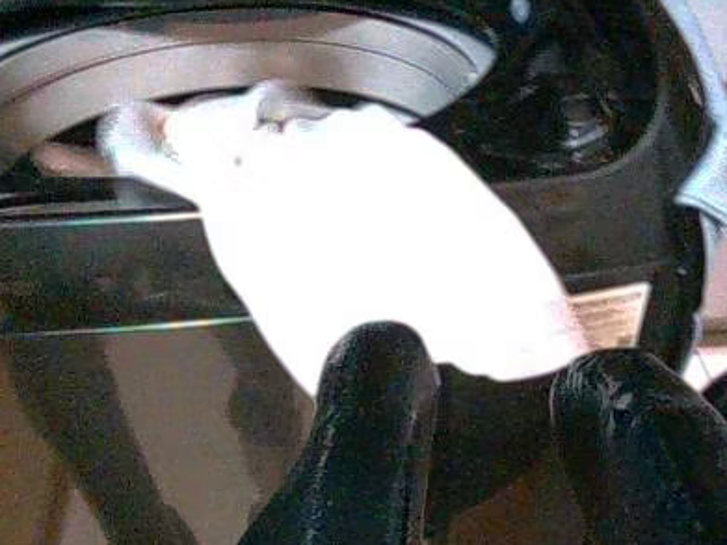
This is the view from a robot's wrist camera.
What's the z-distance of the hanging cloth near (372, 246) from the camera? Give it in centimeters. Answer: 27.7 cm
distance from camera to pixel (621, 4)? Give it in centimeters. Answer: 35.8 cm
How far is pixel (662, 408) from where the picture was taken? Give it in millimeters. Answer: 75 mm
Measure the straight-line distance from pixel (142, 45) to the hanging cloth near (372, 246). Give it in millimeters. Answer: 535 mm
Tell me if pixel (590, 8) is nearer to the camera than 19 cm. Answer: no
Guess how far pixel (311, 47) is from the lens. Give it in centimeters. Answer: 72.4 cm
